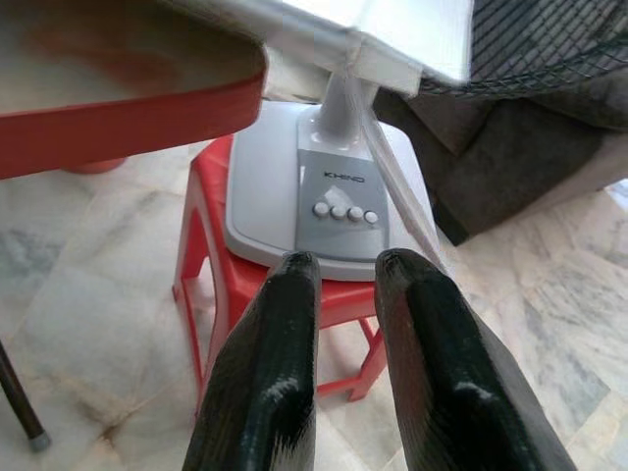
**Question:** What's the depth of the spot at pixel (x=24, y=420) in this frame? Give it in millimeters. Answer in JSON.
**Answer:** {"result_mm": 611}

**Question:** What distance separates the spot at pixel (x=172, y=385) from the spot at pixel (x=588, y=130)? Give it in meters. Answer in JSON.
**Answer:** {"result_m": 0.947}

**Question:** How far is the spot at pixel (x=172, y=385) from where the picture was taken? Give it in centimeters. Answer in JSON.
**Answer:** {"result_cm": 74.4}

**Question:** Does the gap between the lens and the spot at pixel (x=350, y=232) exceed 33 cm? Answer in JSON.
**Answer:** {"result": true}

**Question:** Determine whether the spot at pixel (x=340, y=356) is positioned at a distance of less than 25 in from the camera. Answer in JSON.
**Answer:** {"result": false}

